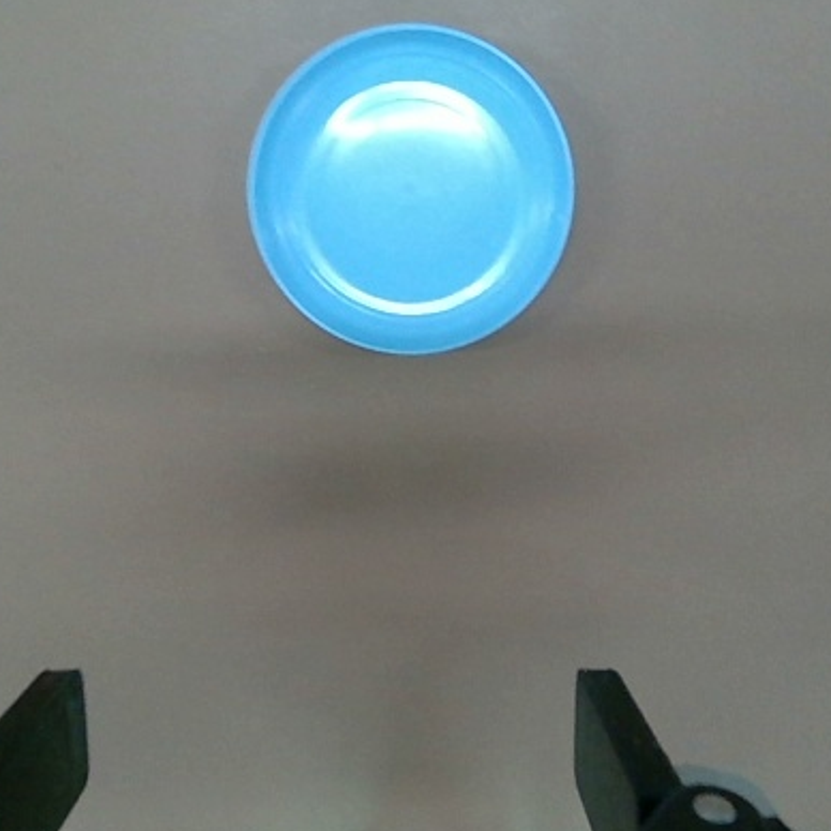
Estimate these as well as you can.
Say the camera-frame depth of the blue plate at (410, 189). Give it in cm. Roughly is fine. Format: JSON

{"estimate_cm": 52}

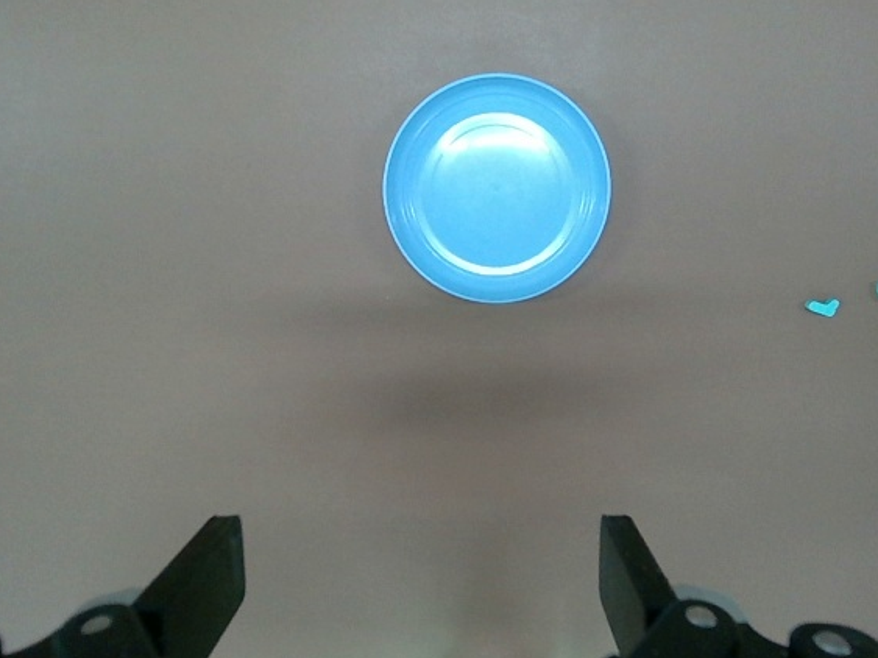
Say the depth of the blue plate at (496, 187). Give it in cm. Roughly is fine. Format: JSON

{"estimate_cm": 54}

